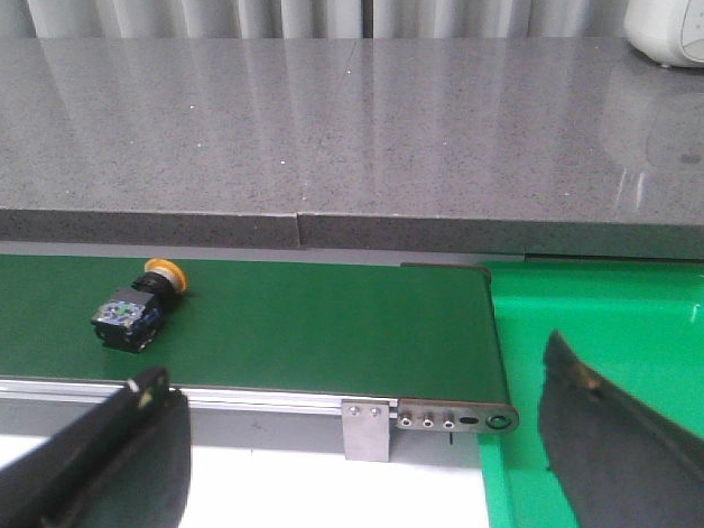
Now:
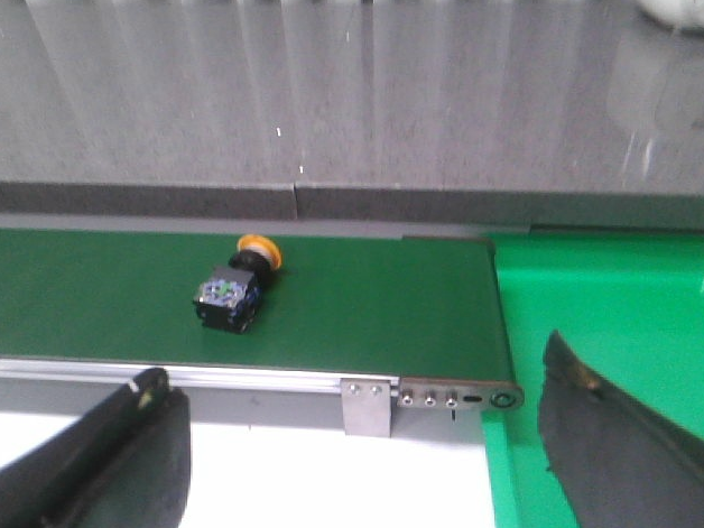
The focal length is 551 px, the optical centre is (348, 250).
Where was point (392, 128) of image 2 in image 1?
[392, 159]
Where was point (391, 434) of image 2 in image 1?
[390, 459]
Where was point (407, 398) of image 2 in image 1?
[406, 419]
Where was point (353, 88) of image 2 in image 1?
[354, 120]
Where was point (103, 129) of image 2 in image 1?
[113, 159]
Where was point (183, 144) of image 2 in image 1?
[189, 174]
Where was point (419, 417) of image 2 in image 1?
[418, 441]
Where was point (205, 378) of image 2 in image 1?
[209, 400]
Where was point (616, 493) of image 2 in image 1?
on the gripper
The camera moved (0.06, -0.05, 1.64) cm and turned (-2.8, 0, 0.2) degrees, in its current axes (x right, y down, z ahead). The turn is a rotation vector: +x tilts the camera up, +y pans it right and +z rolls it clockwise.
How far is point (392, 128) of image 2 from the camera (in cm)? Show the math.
Same point in image 1: (392, 159)
Lens distortion: small
Without the rotation = (392, 159) rotated by (2.8, 0, -0.2) degrees = (392, 131)
Parallax in y = 131 - 128 = 3 px, too small to triangulate
Estimated depth ~ 59.8 cm
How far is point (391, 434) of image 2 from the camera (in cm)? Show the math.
Same point in image 1: (390, 459)
Lens distortion: small
Without the rotation = (390, 459) rotated by (2.8, 0, -0.2) degrees = (390, 429)
Parallax in y = 429 - 434 = -5 px, too small to triangulate
Estimated depth ~ 41.4 cm
